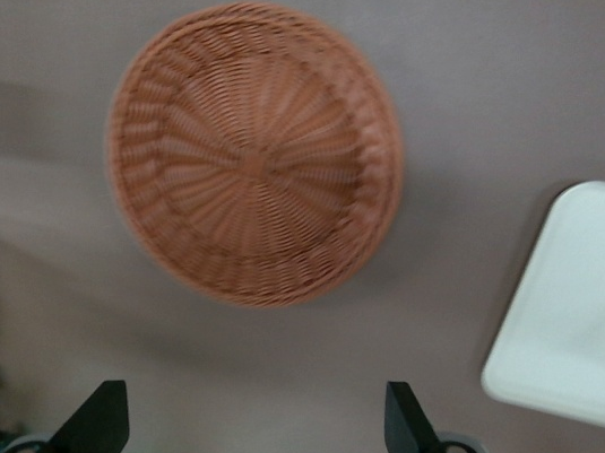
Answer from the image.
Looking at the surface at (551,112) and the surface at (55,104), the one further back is the surface at (55,104).
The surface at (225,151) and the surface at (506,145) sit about two hundred eighty-five millimetres from each other.
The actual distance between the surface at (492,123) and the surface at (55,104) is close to four hundred sixty-seven millimetres.
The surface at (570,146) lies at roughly four hundred thirty-two millimetres from the camera.
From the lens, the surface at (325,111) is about four hundred forty-six millimetres away.
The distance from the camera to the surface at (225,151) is four hundred seventy-three millimetres.
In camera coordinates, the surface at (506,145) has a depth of four hundred forty millimetres.
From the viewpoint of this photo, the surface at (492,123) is four hundred thirty-six millimetres away.
